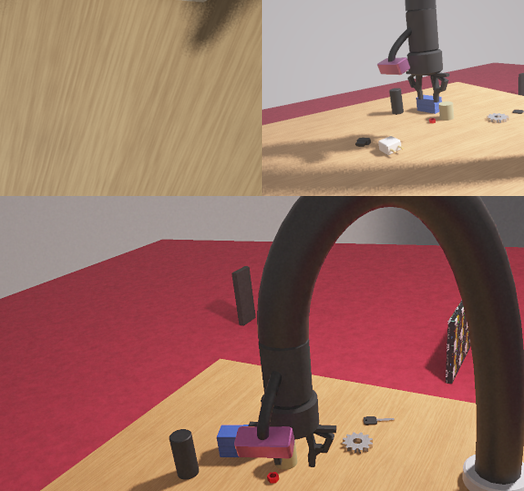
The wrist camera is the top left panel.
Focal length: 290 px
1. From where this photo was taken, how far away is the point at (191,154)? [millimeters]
167 millimeters
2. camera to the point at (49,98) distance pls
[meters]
0.166 meters
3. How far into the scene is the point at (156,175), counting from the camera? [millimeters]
172 millimeters
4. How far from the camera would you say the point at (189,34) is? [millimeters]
151 millimeters
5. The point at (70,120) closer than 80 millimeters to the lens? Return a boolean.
False
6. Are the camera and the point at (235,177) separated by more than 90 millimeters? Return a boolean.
True
